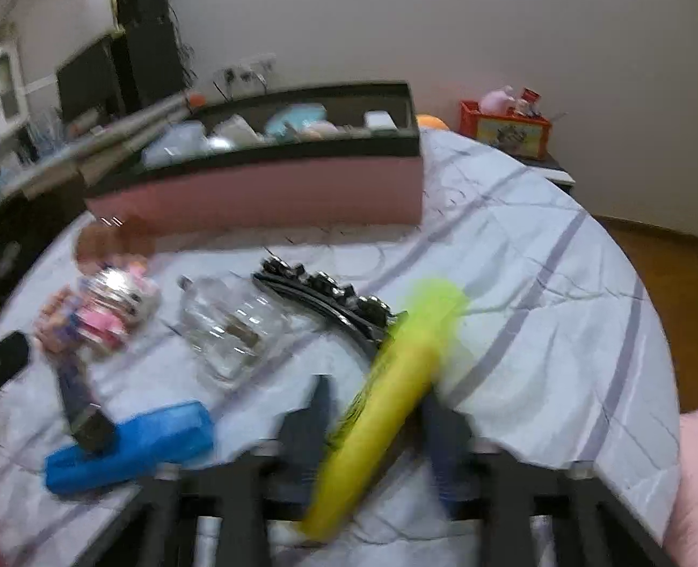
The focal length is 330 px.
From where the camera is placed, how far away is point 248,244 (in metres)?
0.206

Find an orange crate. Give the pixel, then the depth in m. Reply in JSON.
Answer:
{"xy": [507, 134], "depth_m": 0.990}

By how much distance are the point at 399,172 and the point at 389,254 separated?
48 millimetres

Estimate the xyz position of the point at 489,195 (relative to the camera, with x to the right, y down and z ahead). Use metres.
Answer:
(0.102, -0.066, 0.222)

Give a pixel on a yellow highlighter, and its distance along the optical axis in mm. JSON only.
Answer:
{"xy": [395, 396], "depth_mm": 94}

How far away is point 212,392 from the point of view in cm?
12.8

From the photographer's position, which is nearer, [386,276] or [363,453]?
[363,453]

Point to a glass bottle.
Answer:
(228, 332)

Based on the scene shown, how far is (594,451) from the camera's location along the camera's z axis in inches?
3.35

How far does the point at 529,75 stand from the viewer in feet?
3.227

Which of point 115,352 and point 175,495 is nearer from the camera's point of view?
point 175,495

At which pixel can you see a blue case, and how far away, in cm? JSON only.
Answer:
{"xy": [131, 445], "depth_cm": 9.5}

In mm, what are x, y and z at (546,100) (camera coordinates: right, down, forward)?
(791, -775, 1036)

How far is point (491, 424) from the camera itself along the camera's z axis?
0.103 meters

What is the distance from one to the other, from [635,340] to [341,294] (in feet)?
0.495

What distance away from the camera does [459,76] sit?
1054mm

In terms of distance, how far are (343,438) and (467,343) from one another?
0.069 metres

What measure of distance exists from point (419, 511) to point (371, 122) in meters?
0.265

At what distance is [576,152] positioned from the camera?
3.780 feet

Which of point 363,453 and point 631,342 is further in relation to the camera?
point 631,342

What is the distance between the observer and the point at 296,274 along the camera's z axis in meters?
0.169
